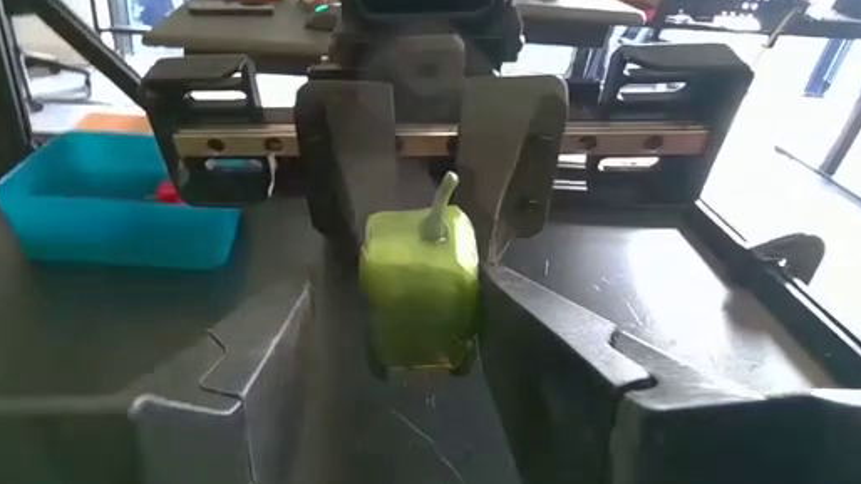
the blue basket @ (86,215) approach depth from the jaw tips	28.7 cm.
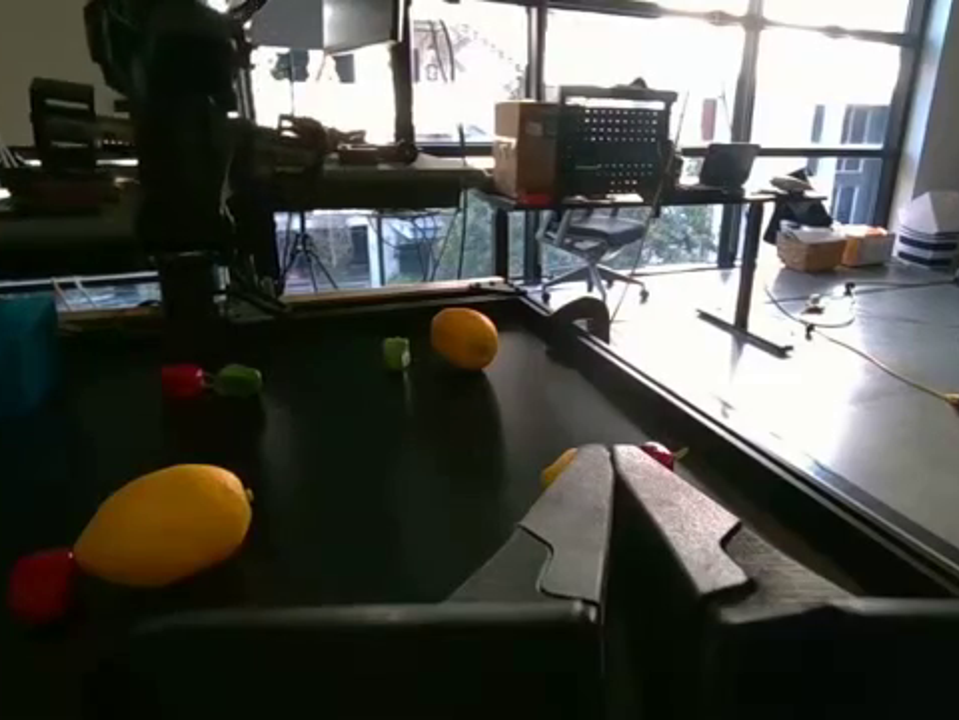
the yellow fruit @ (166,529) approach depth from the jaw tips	16.9 cm.
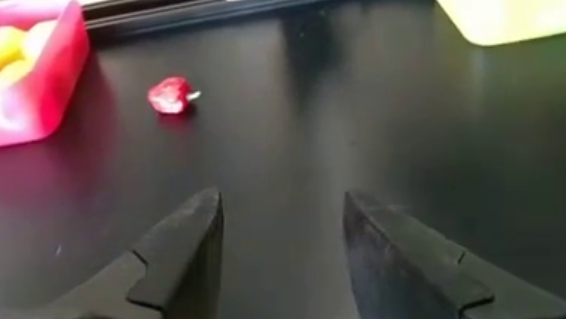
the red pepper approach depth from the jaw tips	30.7 cm.
